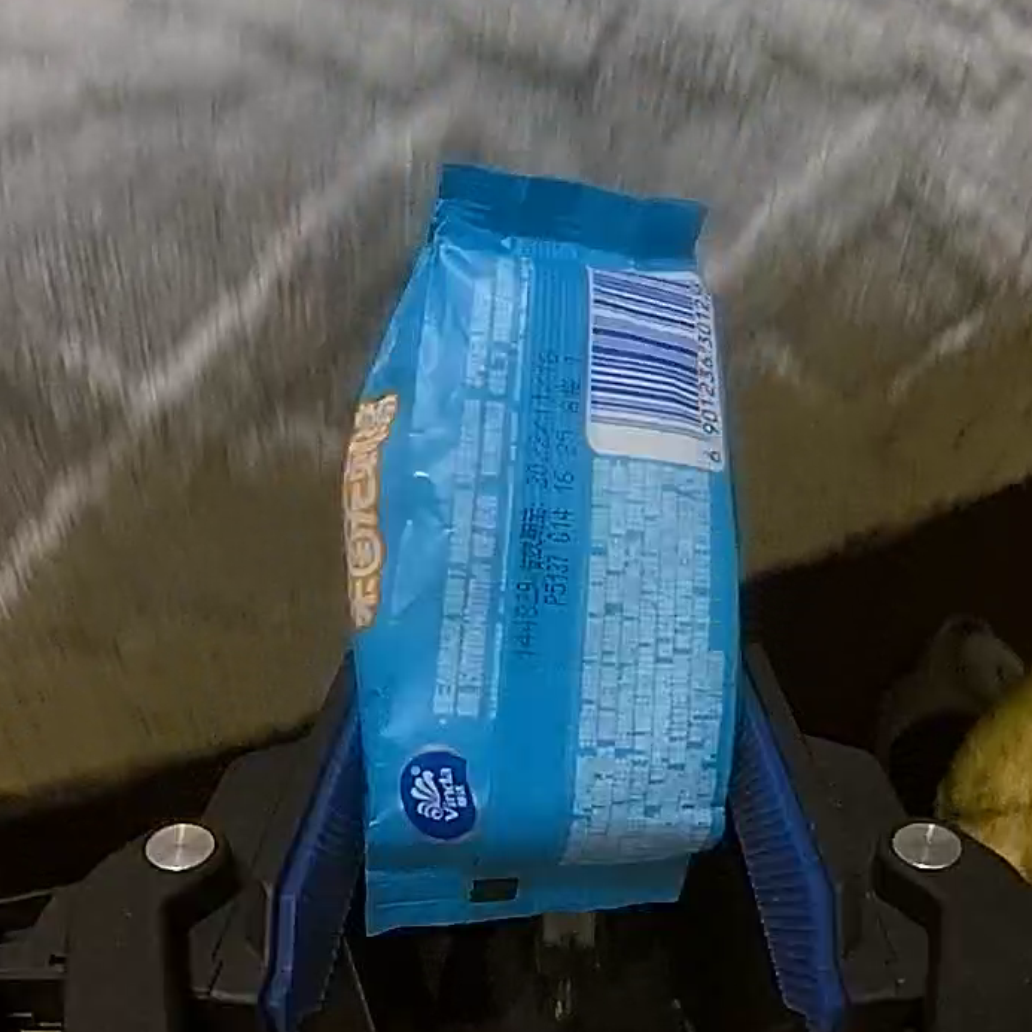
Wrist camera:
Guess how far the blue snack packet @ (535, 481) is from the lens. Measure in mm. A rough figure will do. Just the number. 107
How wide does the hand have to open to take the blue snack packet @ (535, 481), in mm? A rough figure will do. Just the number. 47
